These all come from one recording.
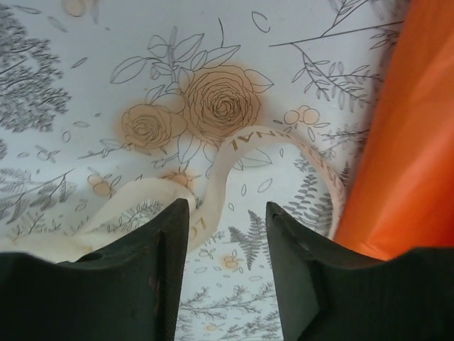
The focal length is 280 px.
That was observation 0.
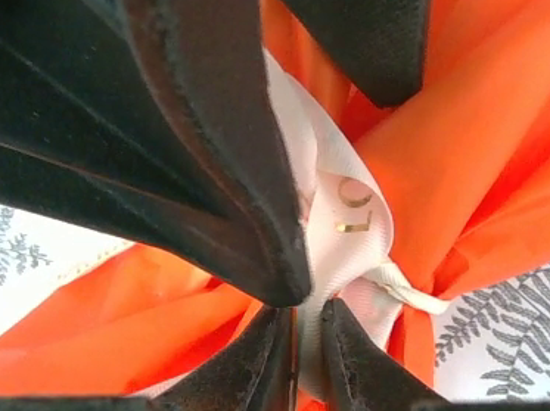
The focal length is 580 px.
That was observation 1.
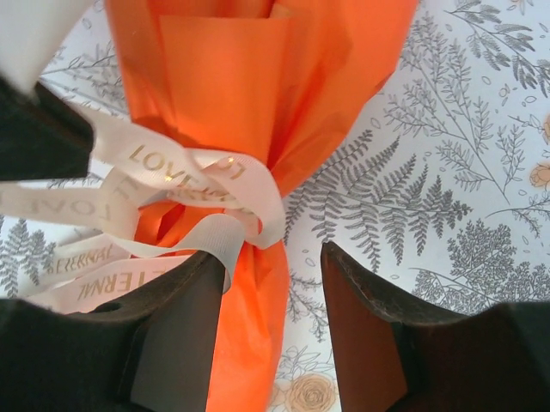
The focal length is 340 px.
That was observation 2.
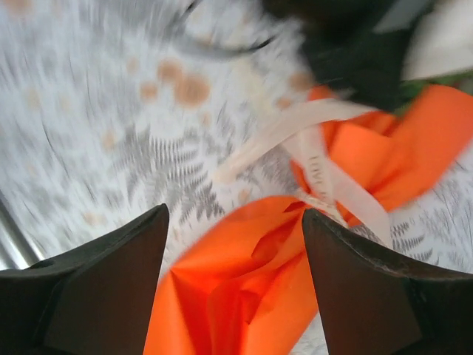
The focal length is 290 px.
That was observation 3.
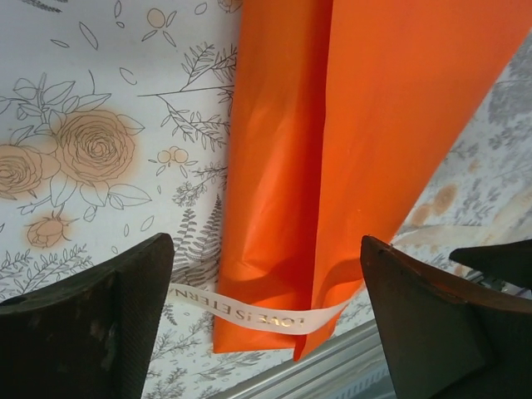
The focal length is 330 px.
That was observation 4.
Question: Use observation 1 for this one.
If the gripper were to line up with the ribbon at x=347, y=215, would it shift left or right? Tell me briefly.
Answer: The ribbon at x=347, y=215 lies to the gripper's right.

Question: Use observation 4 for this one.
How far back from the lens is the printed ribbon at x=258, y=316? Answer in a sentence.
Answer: Along the camera's viewing axis, the printed ribbon at x=258, y=316 is 23.1cm out.

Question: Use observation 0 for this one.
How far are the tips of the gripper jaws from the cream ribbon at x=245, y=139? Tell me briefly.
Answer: Distance from the fingertips to the cream ribbon at x=245, y=139: 3.8cm.

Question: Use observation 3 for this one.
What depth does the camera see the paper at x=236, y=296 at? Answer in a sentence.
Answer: Looking through the camera, the paper at x=236, y=296 is about 27.5cm away.

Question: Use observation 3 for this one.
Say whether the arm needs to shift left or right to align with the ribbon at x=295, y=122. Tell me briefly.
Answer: Measured against the claw, the ribbon at x=295, y=122 lies right.

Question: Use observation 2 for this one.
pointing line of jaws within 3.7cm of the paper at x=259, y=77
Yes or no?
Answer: no

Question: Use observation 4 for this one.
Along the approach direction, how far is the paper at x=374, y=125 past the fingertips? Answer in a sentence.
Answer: The remaining forward travel before the fingers are even with the paper at x=374, y=125 is 9.6cm.

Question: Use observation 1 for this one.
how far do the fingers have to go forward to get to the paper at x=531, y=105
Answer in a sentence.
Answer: The approach-axis offset between the TCP and the paper at x=531, y=105 is 2.8cm.

